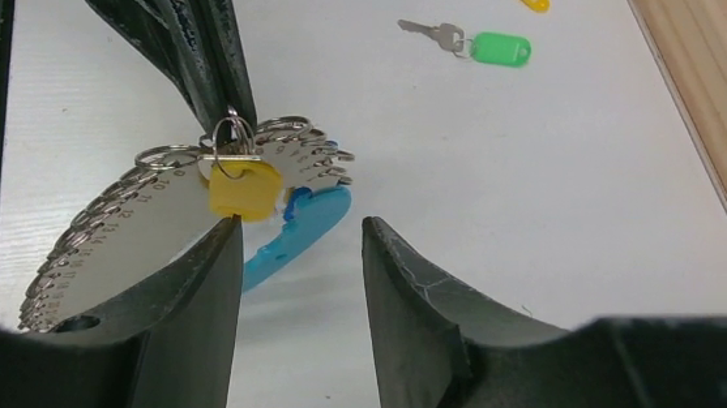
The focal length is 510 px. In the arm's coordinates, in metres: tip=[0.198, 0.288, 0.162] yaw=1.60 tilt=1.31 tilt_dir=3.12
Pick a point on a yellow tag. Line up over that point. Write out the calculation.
Yellow tag: pixel (244, 187)
Going straight down, the gripper lands at: (252, 305)
Error right in the image ≈ -0.018 m
Error up in the image ≈ 0.012 m
Image right, in the arm's axes = (cos(yaw), sin(yaw)) = (cos(1.60), sin(1.60)) = (-0.029, 1.000)
Image up, in the arm's axes = (-sin(yaw), cos(yaw)) = (-1.000, -0.029)
Move = error right · image right + error up · image up = -0.018 · (-0.029, 1.000) + 0.012 · (-1.000, -0.029) = (-0.011, -0.018) m
Goal = tip + move = (0.198, 0.288) + (-0.011, -0.018) = (0.187, 0.270) m
Distance to move = √((-0.011)² + (-0.018)²) = 0.021 m
Lined up already (within 0.02 m)? 0.021 ≥ 0.02, so no
